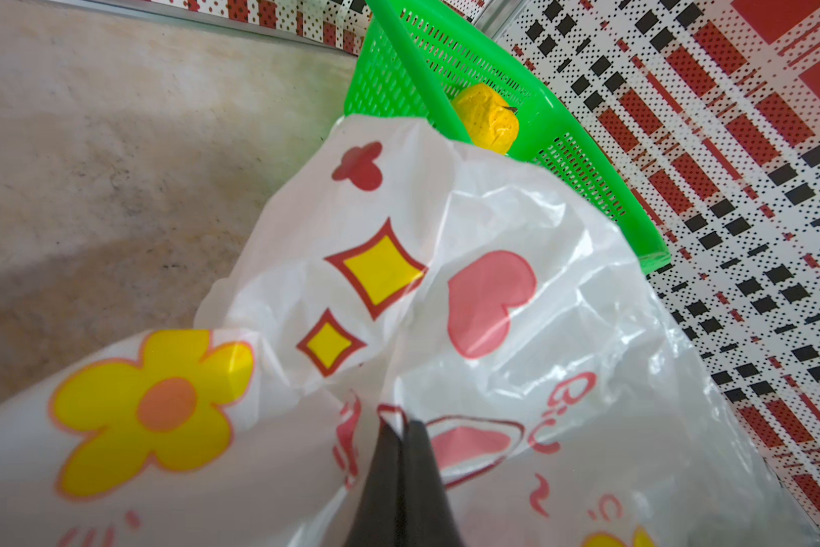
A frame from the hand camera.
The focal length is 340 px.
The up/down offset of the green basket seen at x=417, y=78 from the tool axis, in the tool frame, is 81 millimeters up.
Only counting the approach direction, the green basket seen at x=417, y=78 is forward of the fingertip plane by 144 millimeters.
